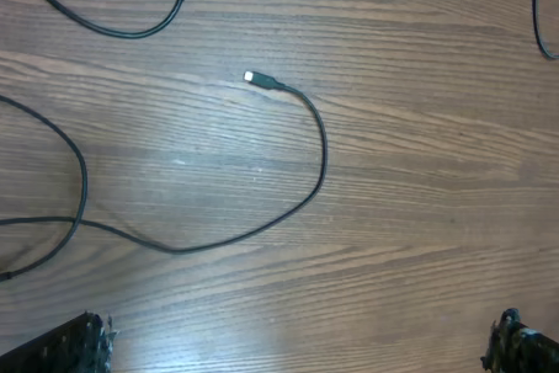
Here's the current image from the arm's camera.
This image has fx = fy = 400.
Prompt: Check whether the end effector's approach axis comes within 36 mm of the small plug at (x=257, y=79). (yes/no)
Response: no

Prompt: what's the forward distance to the small plug at (x=257, y=79) from the fingertips along the tool axis
Response: 343 mm

